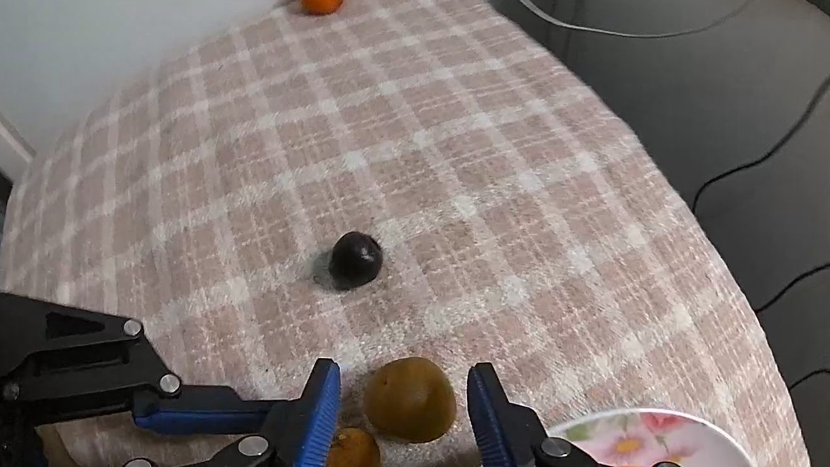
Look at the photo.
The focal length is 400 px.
In the actual world, the small dark round plum at (358, 261) is how far from the floral white plate at (710, 432)? Report lengths in cm. Leave out the unit.
16.1
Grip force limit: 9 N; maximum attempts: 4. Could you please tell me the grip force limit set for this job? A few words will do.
9 N
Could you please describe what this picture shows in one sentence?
A black gripper with blue-lined fingers is positioned around a round brownish fruit on a pink and white checked cloth, with a small dark round fruit, orange-coloured round items and a flower-patterned dish also in view.
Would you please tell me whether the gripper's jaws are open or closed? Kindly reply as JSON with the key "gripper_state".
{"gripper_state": "open"}
What gripper opening do I need for the small dark round plum at (358, 261)? Report lengths in cm. Leave out the unit.
2.5
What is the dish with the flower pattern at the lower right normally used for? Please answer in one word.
Serving
